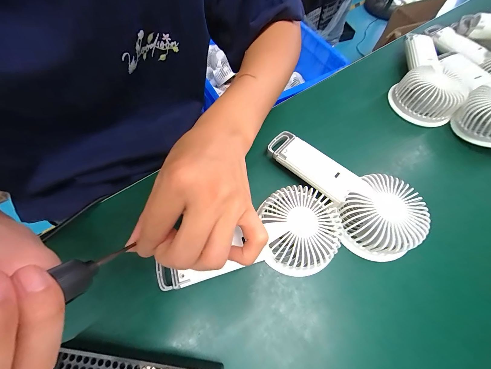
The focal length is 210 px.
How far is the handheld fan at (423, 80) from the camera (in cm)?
32.1
